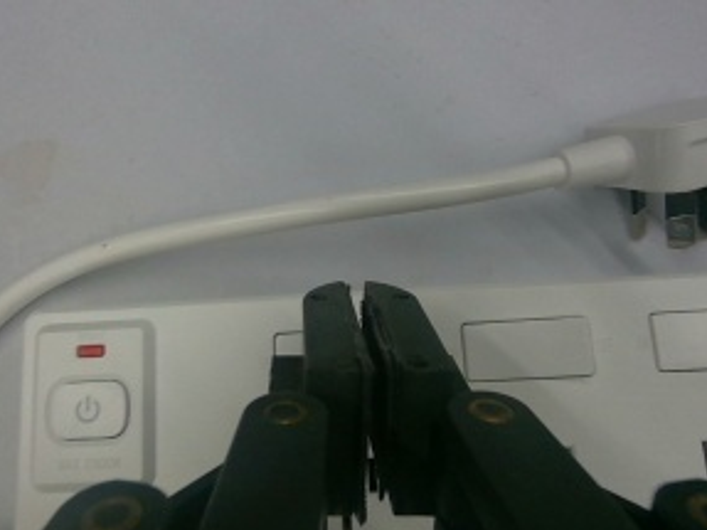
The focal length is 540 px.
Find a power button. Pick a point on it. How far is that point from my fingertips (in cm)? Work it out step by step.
Where the fingertips would meet: pixel (349, 326), depth ≈ 11.2 cm
Power button: pixel (87, 412), depth ≈ 12.5 cm
Ahead = object depth − fingertip depth = 12.5 − 11.2 = 1.3 cm
Right of the fingertips ≈ -6.0 cm
Down from the fingertips ≈ 2.1 cm
Total distance = √(ahead² + right² + down²) = √(1.3² + (-6.0)² + 2.1²) = 6.5 cm
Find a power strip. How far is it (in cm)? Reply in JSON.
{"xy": [668, 371], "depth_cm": 12.2}
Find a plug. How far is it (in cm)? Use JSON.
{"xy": [705, 141], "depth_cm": 11.9}
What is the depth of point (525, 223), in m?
0.155
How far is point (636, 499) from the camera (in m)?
0.117
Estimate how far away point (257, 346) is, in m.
0.128
